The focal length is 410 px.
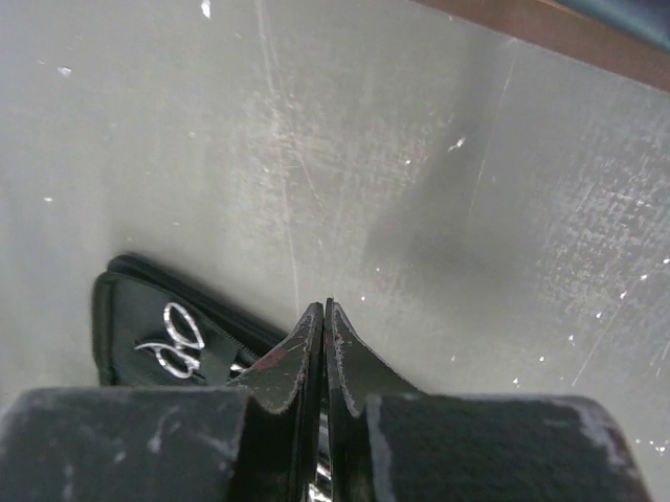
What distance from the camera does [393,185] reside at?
0.524ft

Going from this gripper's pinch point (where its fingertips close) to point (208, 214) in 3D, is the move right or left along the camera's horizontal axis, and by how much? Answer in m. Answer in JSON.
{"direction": "left", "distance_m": 0.058}

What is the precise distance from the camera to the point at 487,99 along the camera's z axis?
0.447 ft

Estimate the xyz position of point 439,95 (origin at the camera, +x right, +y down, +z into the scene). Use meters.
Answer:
(0.036, -0.055, 0.141)

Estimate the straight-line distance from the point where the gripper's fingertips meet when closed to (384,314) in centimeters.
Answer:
4.3

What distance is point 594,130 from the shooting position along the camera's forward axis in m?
0.128

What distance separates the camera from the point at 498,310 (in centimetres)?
16.2

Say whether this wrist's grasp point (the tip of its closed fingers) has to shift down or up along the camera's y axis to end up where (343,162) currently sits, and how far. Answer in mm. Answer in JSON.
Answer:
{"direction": "up", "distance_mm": 57}

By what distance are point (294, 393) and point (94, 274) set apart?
23.3 centimetres

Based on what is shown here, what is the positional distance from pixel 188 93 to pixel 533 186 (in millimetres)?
146

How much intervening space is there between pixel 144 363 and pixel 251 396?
257mm

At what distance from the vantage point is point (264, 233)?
0.192 m

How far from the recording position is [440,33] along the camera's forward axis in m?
0.134

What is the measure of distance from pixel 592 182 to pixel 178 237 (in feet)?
0.610

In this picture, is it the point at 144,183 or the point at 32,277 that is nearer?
the point at 144,183

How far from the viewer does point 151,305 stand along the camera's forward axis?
236 mm

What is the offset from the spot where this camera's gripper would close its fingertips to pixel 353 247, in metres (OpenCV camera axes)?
(0.012, -0.023, 0.028)

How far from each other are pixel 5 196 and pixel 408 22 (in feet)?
0.885

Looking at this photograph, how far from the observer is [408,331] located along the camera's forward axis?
18.2 cm

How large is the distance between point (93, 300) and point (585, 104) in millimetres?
276

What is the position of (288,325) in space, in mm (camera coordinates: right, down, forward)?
(-24, 36, 208)

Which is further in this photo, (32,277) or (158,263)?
(32,277)

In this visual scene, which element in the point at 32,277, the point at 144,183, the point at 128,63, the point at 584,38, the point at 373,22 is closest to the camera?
the point at 584,38

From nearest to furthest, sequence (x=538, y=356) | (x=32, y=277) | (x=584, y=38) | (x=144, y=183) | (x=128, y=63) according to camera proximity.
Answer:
(x=584, y=38)
(x=538, y=356)
(x=128, y=63)
(x=144, y=183)
(x=32, y=277)

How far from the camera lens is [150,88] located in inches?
7.35

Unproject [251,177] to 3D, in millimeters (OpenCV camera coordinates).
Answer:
(-37, -35, 183)

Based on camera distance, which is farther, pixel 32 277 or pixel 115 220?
pixel 32 277
